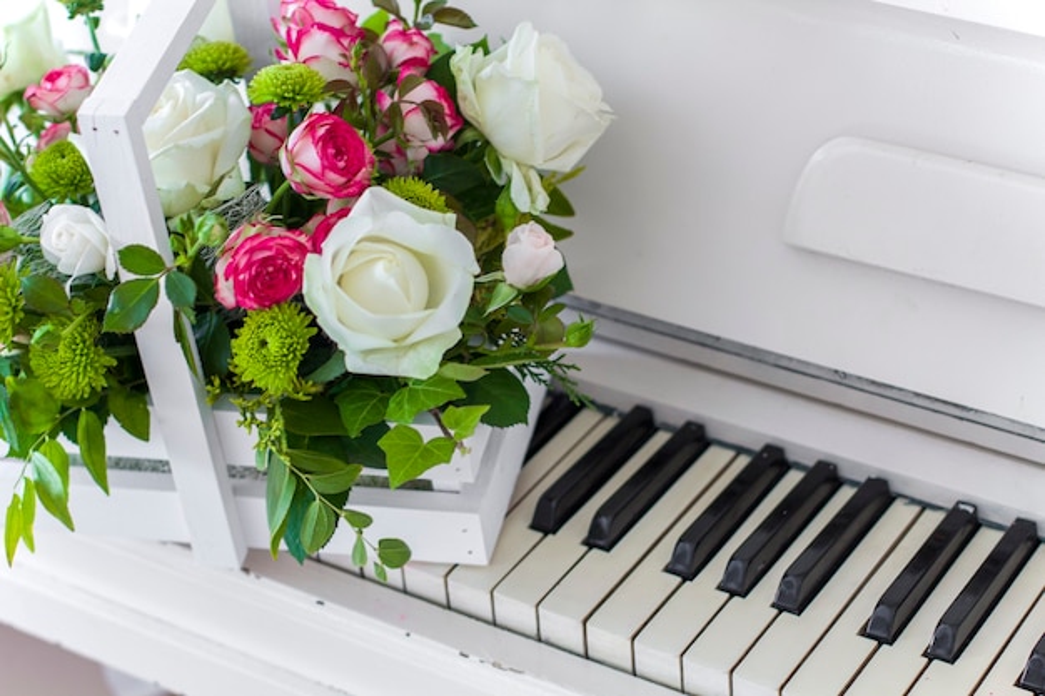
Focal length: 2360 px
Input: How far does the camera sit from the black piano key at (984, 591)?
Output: 107.4 centimeters.
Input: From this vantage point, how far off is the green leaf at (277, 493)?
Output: 104.8 centimeters.
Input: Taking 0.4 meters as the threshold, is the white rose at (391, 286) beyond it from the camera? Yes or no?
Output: Yes.
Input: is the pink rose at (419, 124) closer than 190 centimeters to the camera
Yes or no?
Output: Yes.
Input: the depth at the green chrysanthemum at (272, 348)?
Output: 102.3 centimeters.
